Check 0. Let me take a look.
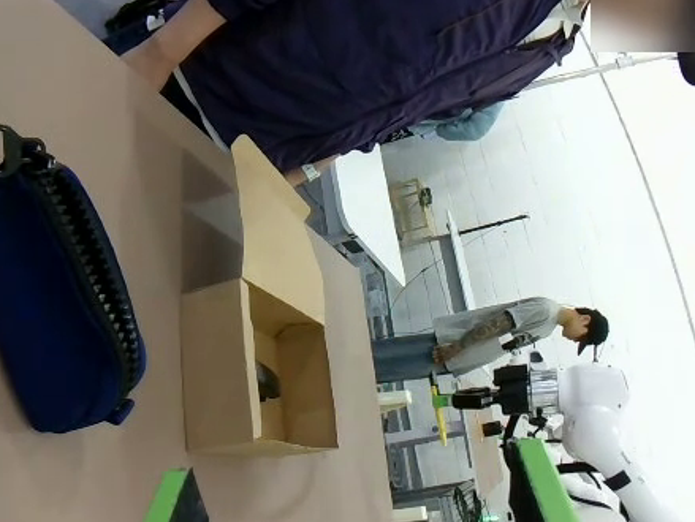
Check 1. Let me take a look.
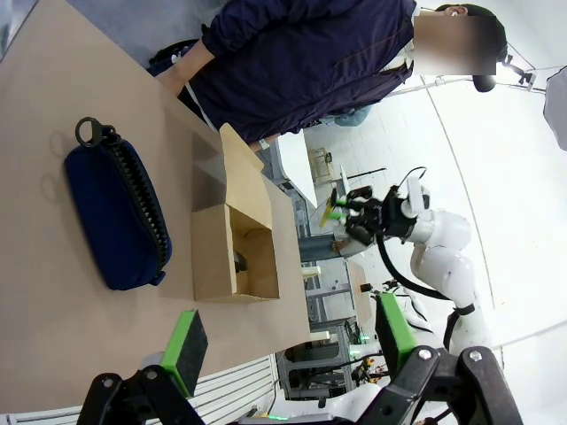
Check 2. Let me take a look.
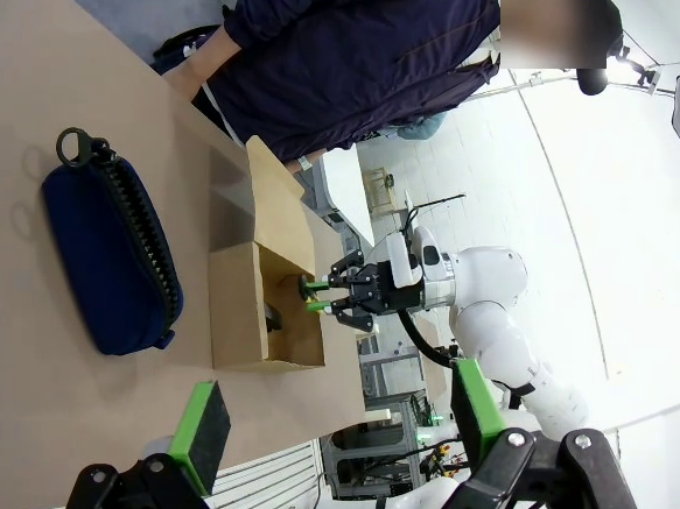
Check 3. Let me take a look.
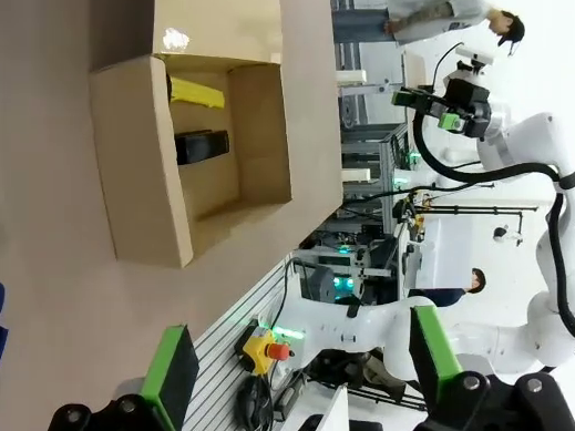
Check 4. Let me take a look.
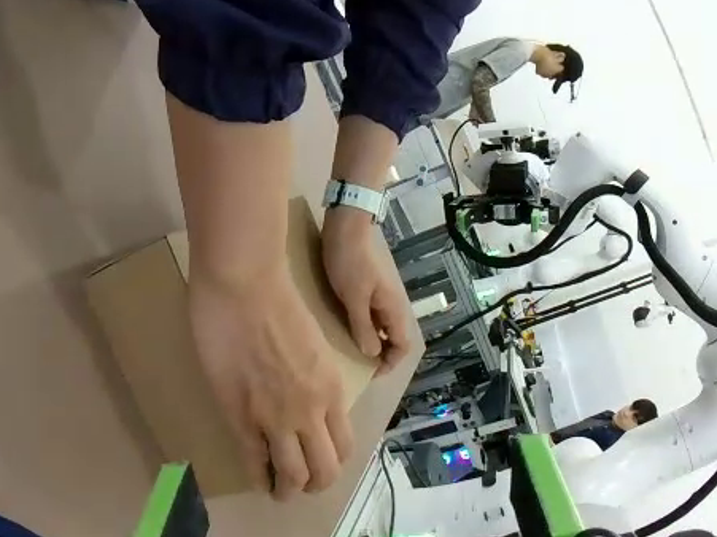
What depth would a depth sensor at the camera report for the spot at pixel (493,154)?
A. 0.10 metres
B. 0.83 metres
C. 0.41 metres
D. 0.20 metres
B
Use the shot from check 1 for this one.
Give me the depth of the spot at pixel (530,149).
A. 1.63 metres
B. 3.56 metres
B
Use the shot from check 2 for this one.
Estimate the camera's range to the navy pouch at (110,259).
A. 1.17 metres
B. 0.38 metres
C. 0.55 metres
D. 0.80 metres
B
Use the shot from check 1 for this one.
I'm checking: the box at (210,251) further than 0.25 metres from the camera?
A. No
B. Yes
B
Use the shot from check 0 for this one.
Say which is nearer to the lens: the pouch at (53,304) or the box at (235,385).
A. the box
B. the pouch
B
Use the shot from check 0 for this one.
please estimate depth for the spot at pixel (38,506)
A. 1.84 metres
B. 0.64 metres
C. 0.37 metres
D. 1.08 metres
C
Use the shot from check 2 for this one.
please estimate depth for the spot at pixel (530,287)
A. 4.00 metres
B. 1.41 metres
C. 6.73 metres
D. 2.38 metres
A
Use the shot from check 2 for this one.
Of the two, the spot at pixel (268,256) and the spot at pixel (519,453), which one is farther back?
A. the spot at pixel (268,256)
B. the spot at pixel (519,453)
A
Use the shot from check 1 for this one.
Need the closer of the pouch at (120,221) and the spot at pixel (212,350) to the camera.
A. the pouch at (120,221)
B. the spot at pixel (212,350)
A
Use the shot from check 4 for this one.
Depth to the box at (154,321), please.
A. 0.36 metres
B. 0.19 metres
A
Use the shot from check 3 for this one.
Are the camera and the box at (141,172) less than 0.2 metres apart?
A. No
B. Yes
A
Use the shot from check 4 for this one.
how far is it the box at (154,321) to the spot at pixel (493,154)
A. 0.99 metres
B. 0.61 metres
B
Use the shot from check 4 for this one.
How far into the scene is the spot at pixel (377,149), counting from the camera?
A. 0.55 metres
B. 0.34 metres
A
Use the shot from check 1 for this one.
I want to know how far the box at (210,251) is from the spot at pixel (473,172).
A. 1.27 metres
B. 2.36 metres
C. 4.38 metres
C
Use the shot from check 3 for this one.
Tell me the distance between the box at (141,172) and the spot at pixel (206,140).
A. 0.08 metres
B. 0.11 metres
B
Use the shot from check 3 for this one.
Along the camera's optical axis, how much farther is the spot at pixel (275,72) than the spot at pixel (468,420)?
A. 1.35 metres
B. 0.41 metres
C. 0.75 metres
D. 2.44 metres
B
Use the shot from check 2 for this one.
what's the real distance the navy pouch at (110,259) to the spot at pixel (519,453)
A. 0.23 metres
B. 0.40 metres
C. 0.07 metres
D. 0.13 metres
B
